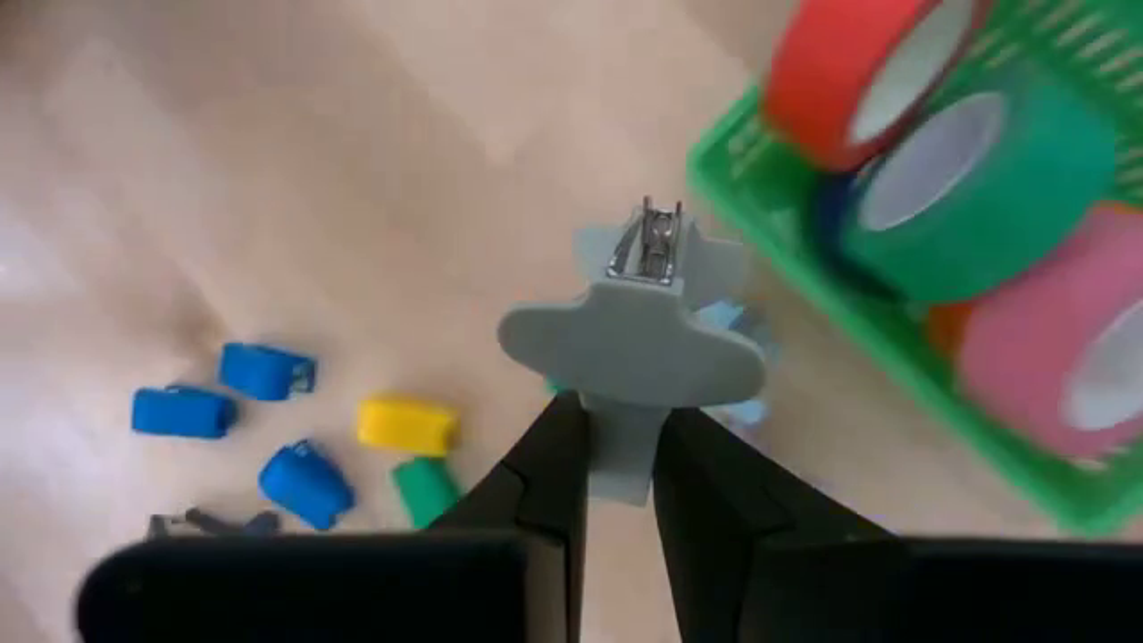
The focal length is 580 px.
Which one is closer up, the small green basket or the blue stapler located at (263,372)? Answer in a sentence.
The small green basket is nearer the lens.
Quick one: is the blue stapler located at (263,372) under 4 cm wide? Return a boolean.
true
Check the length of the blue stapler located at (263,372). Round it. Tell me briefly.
Roughly 4 cm at its longest.
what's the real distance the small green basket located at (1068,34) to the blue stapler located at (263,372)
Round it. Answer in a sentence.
I'd say 30 cm.
